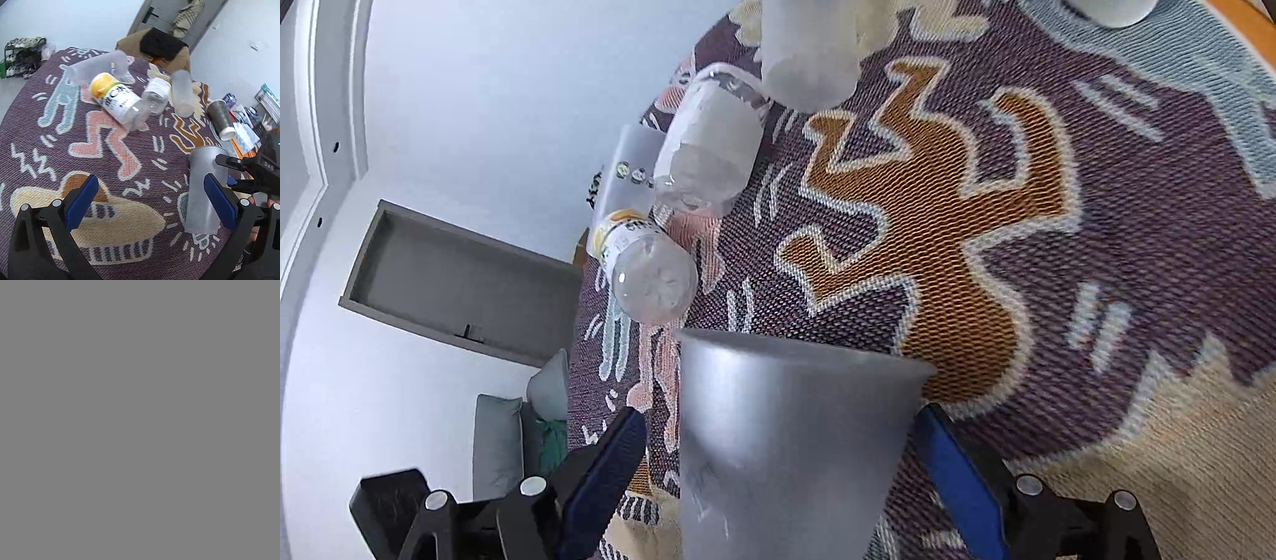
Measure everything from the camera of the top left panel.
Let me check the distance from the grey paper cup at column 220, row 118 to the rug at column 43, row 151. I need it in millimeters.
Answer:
Somewhere around 494 millimeters.
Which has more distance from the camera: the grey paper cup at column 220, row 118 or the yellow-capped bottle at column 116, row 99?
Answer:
It's the grey paper cup.
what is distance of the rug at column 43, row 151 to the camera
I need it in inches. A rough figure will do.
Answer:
About 7 inches from the camera.
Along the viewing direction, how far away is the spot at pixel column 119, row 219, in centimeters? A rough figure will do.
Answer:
Close to 16 centimeters.
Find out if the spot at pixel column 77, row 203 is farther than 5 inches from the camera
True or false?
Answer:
false
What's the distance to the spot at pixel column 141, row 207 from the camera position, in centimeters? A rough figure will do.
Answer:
The camera is 18 centimeters from the spot at pixel column 141, row 207.
